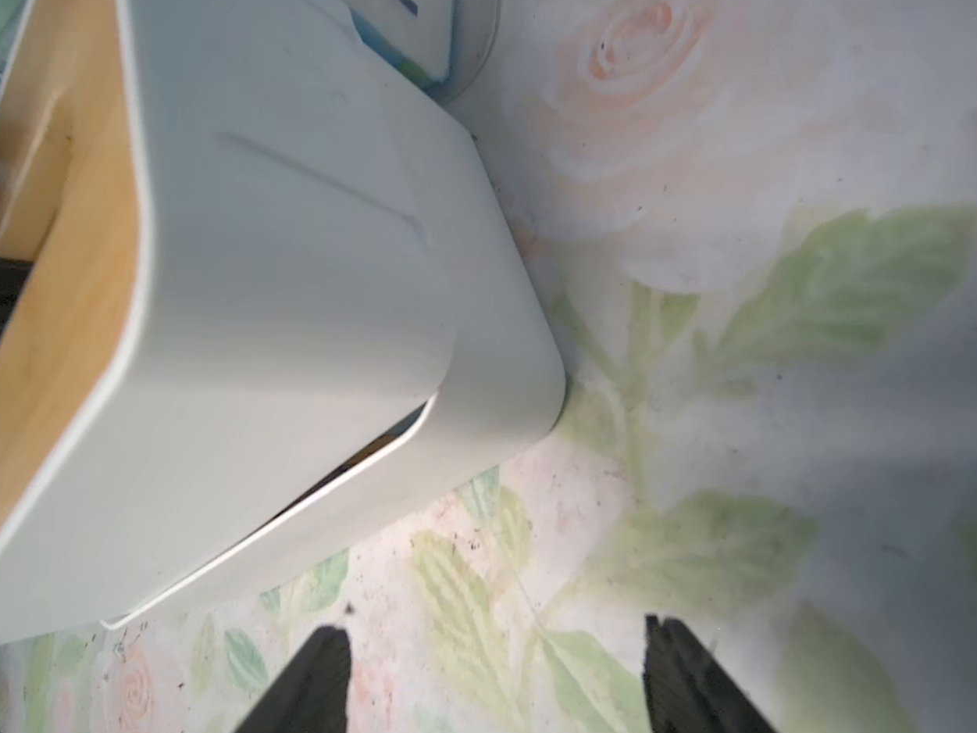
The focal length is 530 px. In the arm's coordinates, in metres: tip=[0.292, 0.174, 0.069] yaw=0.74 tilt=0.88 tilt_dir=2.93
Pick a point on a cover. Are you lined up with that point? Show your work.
Cover: pixel (254, 223)
Going straight down, the gripper lands at: (615, 584)
Error right in the picture: about -0.011 m
Error up in the picture: about 0.062 m
Picture right, in the arm's axes = (cos(yaw), sin(yaw)) = (cos(0.74), sin(0.74)) = (0.738, 0.674)
Picture up, in the arm's axes = (-sin(yaw), cos(yaw)) = (-0.674, 0.738)
Move = error right * picture right + error up * picture up = -0.011 * (0.738, 0.674) + 0.062 * (-0.674, 0.738) = (-0.050, 0.038) m
Target = tip + move = (0.292, 0.174) + (-0.050, 0.038) = (0.242, 0.212) m
Distance to move = sqrt((-0.050)^2 + 0.038^2) = 0.063 m
Lined up (within 0.02 m)? 0.063 >= 0.02, so no
